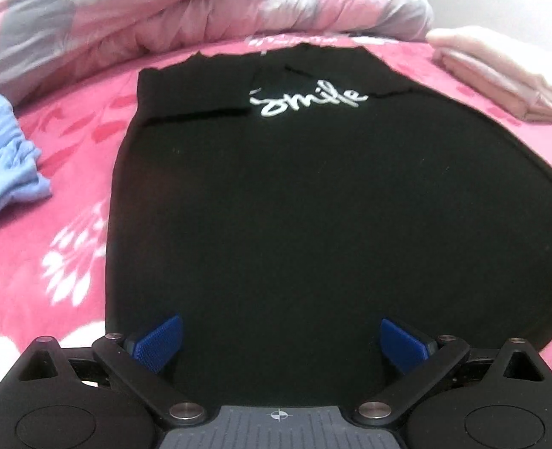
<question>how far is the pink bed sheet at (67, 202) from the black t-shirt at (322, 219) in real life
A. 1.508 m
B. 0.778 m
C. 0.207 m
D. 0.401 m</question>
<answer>C</answer>
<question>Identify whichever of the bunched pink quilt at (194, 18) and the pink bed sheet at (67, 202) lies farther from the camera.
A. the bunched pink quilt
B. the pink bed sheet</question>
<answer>A</answer>
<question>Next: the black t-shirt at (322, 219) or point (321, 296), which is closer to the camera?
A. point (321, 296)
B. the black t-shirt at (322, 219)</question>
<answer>A</answer>
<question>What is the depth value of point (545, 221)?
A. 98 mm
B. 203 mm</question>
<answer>B</answer>
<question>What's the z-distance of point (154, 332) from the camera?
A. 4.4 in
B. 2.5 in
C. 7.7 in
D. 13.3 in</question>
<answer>A</answer>
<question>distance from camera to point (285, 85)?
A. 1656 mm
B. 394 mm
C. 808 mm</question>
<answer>B</answer>
